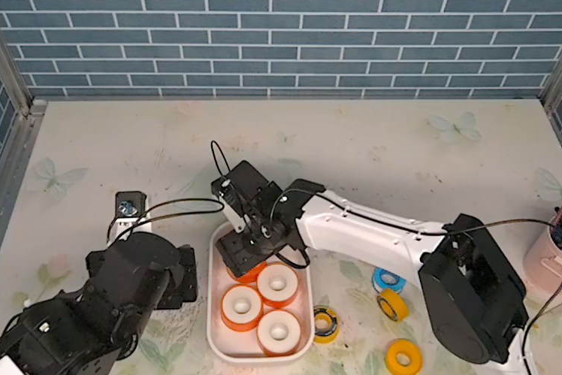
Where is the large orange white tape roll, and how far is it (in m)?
(241, 306), 0.919 m
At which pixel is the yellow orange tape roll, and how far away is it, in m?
(403, 358), 0.874 m
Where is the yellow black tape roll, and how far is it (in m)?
(325, 320), 0.908 m
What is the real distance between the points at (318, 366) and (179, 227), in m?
0.35
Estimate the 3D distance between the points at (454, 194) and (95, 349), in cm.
79.1
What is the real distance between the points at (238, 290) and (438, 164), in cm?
50.2
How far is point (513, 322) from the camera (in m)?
0.58
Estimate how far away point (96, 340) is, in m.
0.51
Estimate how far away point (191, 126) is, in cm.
119.8
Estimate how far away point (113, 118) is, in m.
1.22
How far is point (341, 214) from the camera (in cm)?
64.9
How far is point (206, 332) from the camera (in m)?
0.83
